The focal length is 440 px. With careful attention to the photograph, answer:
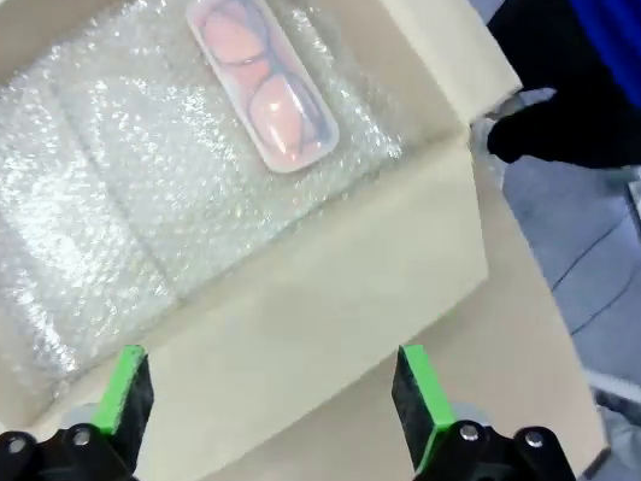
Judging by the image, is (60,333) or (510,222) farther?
(510,222)

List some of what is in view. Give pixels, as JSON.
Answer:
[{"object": "thin cable", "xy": [590, 247]}]

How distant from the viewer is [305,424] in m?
0.35

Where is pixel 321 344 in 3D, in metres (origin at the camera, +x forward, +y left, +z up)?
(0.287, -0.001, -0.070)

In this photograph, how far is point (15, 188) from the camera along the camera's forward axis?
0.29m

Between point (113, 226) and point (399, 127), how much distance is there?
230 mm

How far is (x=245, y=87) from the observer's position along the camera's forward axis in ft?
1.01

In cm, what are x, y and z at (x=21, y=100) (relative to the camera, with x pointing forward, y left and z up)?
(27.9, 23.9, 11.4)

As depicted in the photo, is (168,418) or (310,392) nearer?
(168,418)

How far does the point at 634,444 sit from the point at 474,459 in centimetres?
179.5

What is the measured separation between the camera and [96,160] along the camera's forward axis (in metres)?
0.30

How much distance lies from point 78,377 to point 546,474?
318 millimetres

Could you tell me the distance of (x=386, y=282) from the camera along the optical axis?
0.950 ft

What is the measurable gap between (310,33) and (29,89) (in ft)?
0.76

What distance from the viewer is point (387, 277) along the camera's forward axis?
0.29 meters

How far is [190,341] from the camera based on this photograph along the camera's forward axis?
0.24 metres

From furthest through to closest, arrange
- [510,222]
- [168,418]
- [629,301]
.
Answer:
[629,301]
[510,222]
[168,418]

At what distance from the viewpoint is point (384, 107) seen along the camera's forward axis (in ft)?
1.04
